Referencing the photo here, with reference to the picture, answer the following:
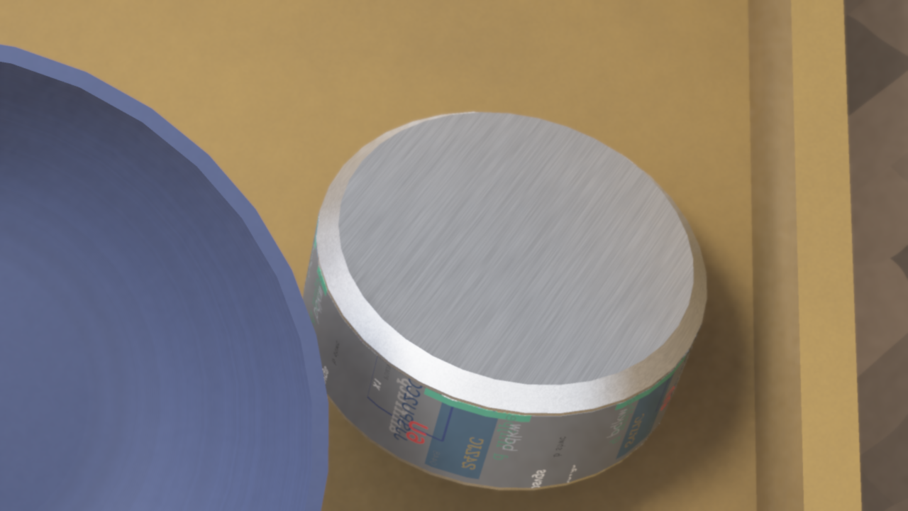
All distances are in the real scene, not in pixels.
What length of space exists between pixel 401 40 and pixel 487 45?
0.069 feet

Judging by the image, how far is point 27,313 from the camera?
43.7cm

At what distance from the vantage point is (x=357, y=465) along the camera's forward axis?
506 mm

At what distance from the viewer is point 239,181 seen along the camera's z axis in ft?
1.75

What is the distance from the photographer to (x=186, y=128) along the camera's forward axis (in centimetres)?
53.8

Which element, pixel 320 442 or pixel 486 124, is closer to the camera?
pixel 320 442

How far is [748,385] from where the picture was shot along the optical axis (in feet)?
1.68

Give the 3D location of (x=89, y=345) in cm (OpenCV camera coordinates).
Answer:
(-7.2, 1.8, 44.0)

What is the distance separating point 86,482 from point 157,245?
5.3cm

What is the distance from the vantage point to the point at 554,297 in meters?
0.47

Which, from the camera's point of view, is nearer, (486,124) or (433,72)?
(486,124)

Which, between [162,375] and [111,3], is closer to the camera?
[162,375]

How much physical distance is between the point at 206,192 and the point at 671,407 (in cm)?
14.8

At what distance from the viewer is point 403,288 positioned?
1.513 ft

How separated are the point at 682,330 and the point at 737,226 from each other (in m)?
0.07

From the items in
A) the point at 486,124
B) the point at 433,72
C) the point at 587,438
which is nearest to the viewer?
the point at 587,438

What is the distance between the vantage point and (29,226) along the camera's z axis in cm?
43.3

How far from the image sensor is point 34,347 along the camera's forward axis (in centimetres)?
43.9

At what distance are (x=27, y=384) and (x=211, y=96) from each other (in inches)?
4.82

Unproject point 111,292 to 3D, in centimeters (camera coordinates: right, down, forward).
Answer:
(-6.7, 0.7, 43.8)

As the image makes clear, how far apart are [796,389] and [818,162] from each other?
1.88 inches

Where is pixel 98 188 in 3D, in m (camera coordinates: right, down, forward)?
(-0.067, -0.013, 0.424)

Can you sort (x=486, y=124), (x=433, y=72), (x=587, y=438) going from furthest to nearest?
1. (x=433, y=72)
2. (x=486, y=124)
3. (x=587, y=438)
